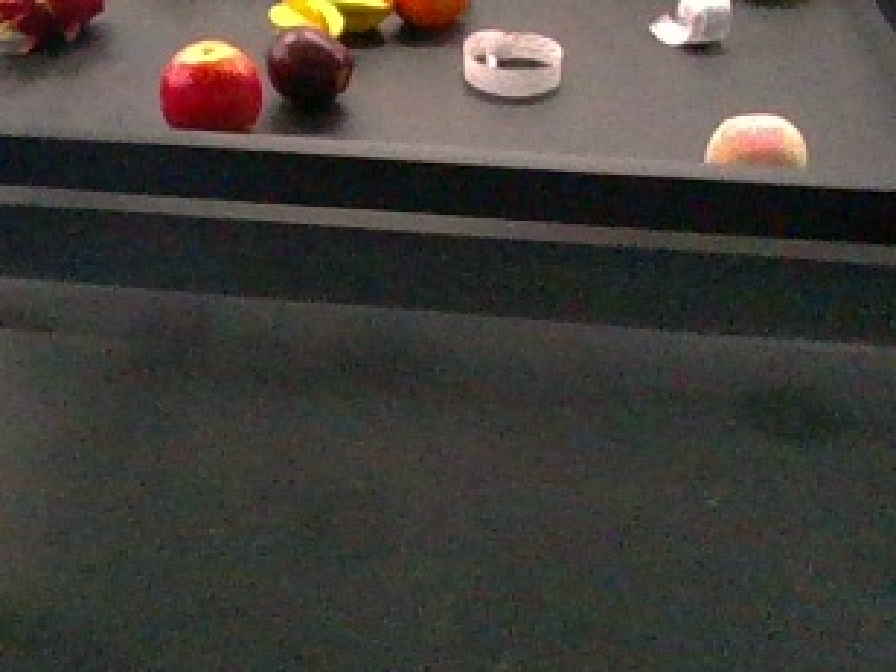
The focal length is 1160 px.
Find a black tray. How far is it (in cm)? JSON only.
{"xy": [417, 539], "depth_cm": 66.6}
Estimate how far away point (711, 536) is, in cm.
66.1
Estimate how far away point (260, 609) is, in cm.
62.8
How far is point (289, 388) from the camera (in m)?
0.783
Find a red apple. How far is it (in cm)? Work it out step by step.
Location: (210, 77)
Endpoints: (161, 84), (260, 84)
Size in pixels = 260 - 161 = 99 px
True size ≈ 9.3 cm
Depth = focal length · true size / size in pixels = 1160 · 9.3 / 99 = 109.0 cm
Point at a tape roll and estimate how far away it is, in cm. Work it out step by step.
Location: (501, 62)
Endpoints: (464, 64), (562, 64)
Size in pixels = 562 - 464 = 98 px
True size ≈ 10.0 cm
Depth = focal length · true size / size in pixels = 1160 · 10.0 / 98 = 118.4 cm
